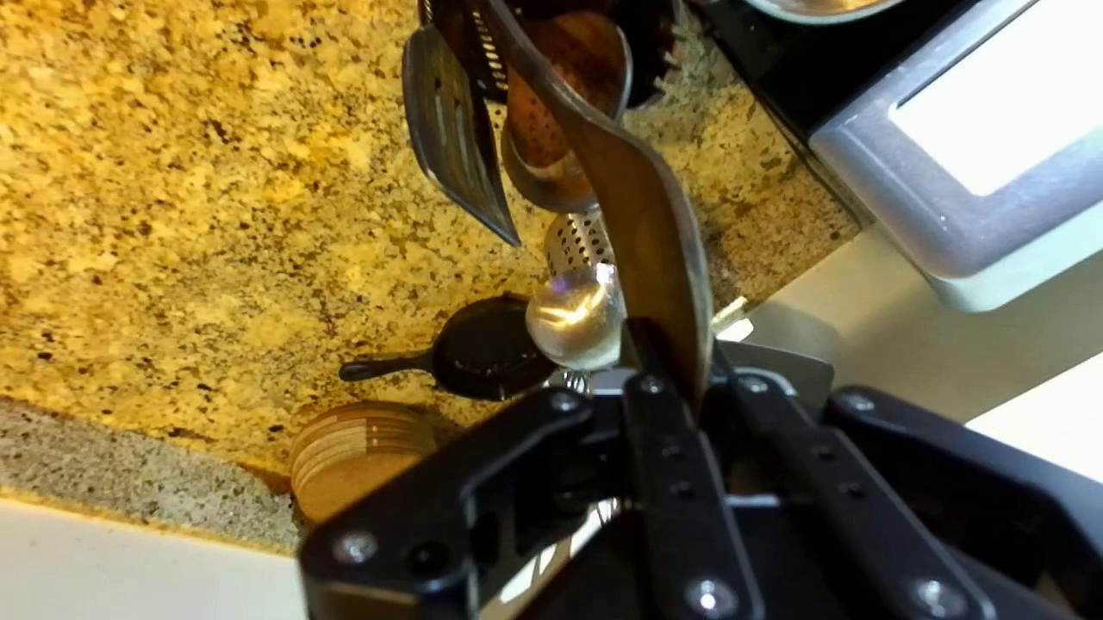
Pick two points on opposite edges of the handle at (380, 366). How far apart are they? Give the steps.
Physical size ≈ 10.1 cm
Edge pixels: (339, 372), (430, 361)
Size in pixels = √((430 - 339)² + (372 - 361)²) = 92 px
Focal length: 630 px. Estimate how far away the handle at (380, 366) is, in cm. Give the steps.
Depth = focal length · physical size / size in pixels = 630 · 10.1 / 92 = 69.2 cm
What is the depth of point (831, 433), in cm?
10.4
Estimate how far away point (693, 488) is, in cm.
8.9
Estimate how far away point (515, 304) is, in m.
0.715
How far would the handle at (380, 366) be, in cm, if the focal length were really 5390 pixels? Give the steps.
Depth = focal length · physical size / size in pixels = 5390 · 10.1 / 92 = 591.7 cm
